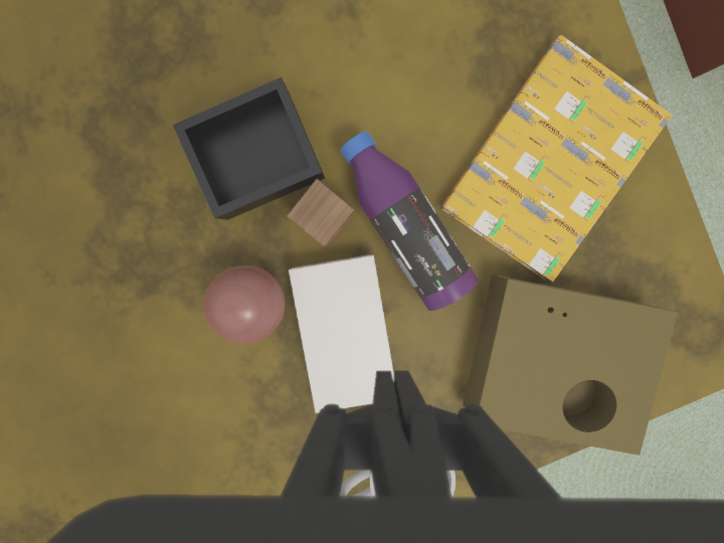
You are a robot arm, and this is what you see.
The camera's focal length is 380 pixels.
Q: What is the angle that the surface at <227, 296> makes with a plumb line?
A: About 68 degrees
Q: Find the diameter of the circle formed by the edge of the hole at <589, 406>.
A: About 5 centimeters
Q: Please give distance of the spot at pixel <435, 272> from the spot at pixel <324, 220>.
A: About 11 centimeters
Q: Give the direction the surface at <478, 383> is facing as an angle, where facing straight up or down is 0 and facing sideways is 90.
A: About 90 degrees
